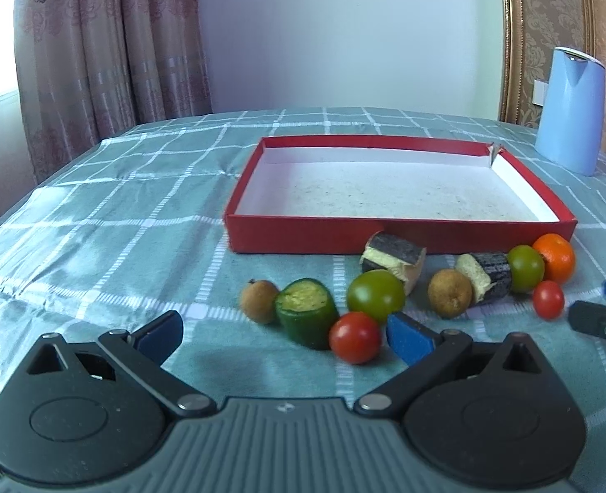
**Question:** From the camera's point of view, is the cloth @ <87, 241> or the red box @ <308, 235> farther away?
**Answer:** cloth

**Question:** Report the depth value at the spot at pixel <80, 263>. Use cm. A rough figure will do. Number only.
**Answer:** 23

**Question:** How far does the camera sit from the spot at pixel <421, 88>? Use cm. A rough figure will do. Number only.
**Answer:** 101

